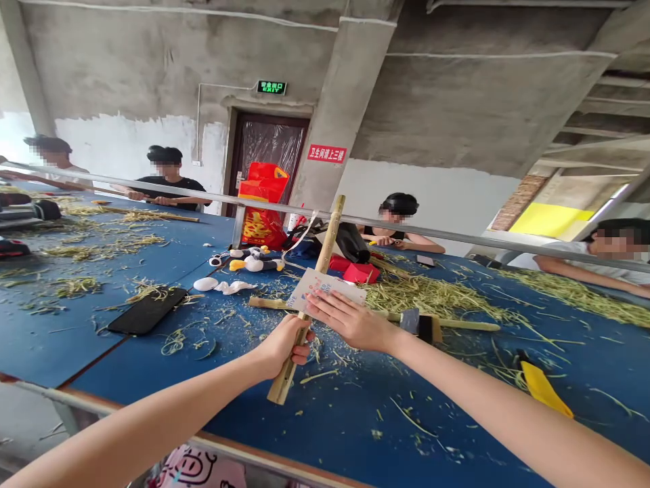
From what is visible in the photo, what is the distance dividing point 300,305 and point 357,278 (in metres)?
0.343

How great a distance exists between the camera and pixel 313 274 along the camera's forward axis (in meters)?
0.454

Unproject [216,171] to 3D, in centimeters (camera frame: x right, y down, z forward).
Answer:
(-147.8, -132.2, 266.0)

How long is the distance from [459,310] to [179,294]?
80.1cm

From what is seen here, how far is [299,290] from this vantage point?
0.414 meters

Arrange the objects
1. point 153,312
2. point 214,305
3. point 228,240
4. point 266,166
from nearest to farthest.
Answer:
point 153,312, point 214,305, point 266,166, point 228,240

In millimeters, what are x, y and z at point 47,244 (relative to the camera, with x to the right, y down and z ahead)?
(-887, 1, 516)

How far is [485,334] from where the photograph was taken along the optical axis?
0.658 m

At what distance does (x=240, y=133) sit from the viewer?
2.591 metres

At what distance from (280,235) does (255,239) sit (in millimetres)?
105

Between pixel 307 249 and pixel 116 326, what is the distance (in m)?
0.657

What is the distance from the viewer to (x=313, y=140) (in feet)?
7.703

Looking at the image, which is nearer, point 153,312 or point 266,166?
point 153,312

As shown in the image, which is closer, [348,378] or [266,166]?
[348,378]

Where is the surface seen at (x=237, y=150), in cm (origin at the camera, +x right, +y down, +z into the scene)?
(-115.3, -164.8, 263.5)

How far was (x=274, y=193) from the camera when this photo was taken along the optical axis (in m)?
0.763

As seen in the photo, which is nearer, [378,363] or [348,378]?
[348,378]

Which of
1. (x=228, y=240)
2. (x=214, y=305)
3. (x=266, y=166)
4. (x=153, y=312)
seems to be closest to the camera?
(x=153, y=312)

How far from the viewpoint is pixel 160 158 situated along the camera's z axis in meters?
1.224

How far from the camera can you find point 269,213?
0.741m

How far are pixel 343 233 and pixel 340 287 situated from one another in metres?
0.379

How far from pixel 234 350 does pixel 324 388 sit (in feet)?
0.540

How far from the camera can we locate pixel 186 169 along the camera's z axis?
2.663 meters
